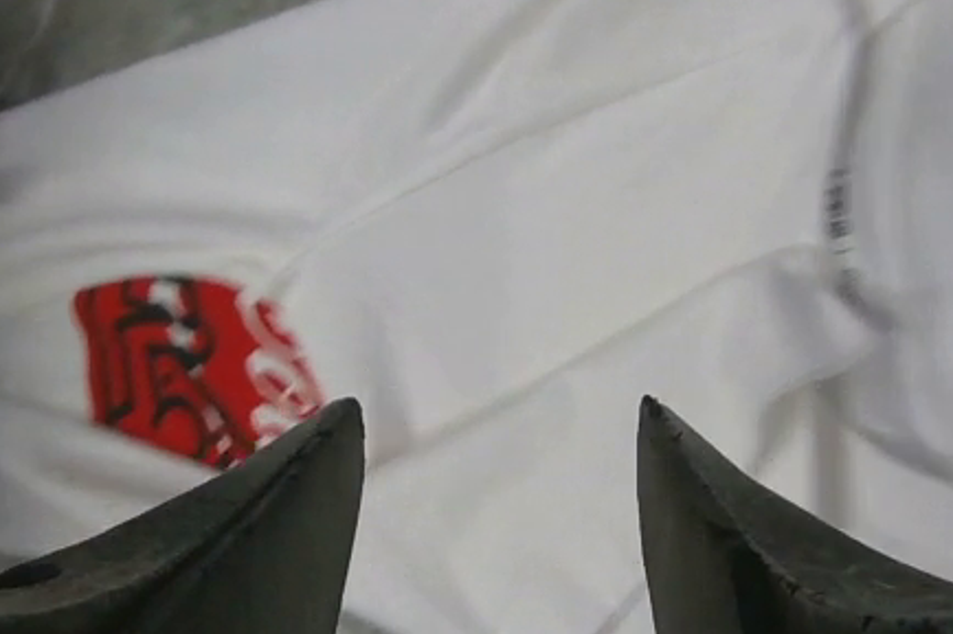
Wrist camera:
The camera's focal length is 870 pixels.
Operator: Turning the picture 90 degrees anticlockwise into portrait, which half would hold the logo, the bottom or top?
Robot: bottom
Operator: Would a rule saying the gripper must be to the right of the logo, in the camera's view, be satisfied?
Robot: yes
